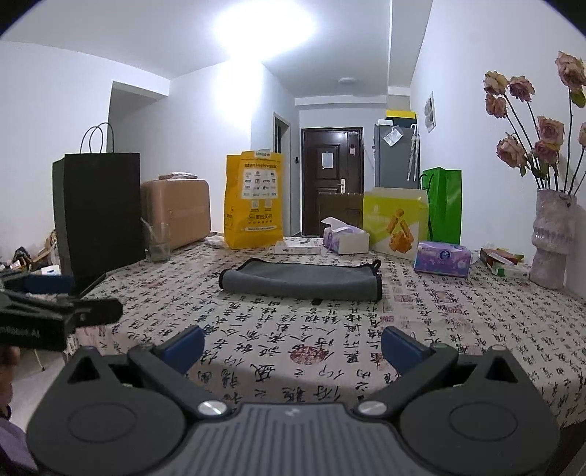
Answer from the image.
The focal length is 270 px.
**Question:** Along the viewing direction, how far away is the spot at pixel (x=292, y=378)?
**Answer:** 26 centimetres.

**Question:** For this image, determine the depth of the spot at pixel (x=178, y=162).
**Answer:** 325 centimetres.

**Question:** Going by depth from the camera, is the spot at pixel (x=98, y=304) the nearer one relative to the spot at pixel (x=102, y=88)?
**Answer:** Yes.

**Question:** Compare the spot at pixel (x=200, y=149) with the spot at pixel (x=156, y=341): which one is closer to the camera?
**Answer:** The spot at pixel (x=156, y=341).

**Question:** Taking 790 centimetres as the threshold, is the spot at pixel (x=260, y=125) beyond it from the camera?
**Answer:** No.

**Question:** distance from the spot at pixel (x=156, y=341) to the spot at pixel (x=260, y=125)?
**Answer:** 350 centimetres.

